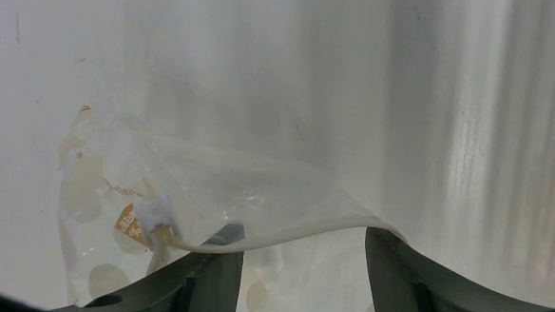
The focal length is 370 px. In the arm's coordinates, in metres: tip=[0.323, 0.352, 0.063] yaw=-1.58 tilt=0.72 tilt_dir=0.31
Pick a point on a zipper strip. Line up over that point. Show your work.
Zipper strip: pixel (285, 230)
Spot straight below the gripper: (328, 204)
Offset right in the image ≈ -0.023 m
Offset up in the image ≈ -0.016 m
Image right, in the arm's axes = (cos(yaw), sin(yaw)) = (cos(-1.58), sin(-1.58)) = (-0.009, -1.000)
Image up, in the arm's axes = (-sin(yaw), cos(yaw)) = (1.000, -0.009)
Move = offset right × image right + offset up × image up = -0.023 × (-0.009, -1.000) + (-0.016) × (1.000, -0.009) = (-0.016, 0.023) m
Target = tip + move = (0.323, 0.352) + (-0.016, 0.023) = (0.307, 0.375) m
Distance to move = √((-0.016)² + 0.023²) = 0.028 m
Lined up before the move (within 0.02 m)? 0.028 ≥ 0.02, so no
